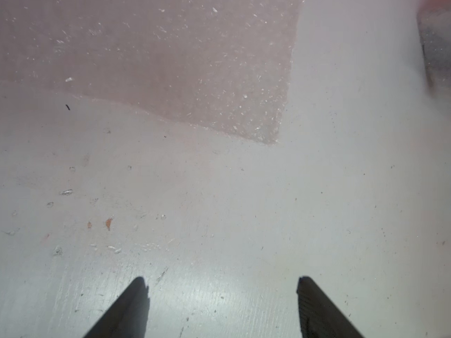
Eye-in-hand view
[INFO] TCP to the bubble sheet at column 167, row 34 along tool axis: 13.7 centimetres
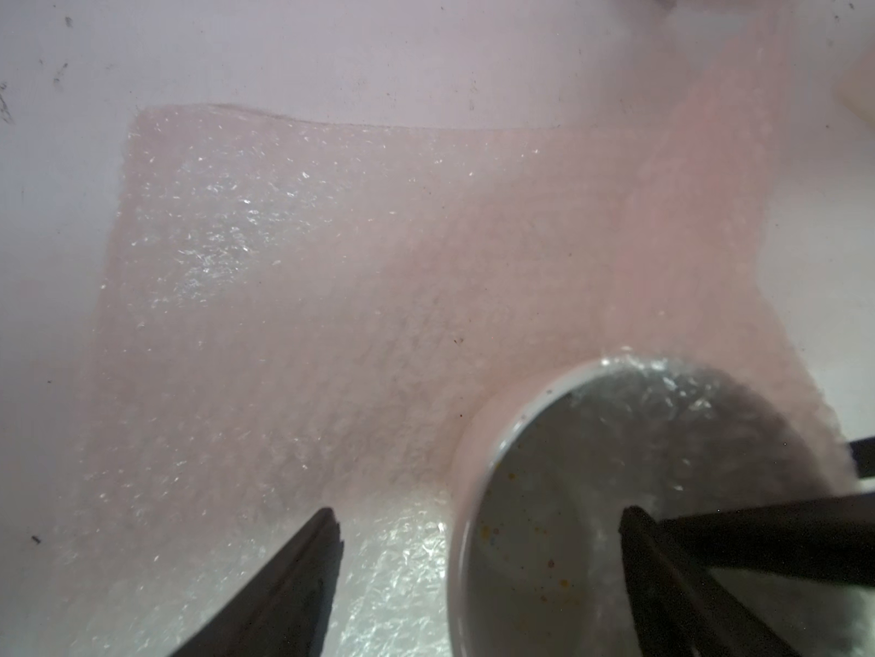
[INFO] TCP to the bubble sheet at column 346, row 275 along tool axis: 10.1 centimetres
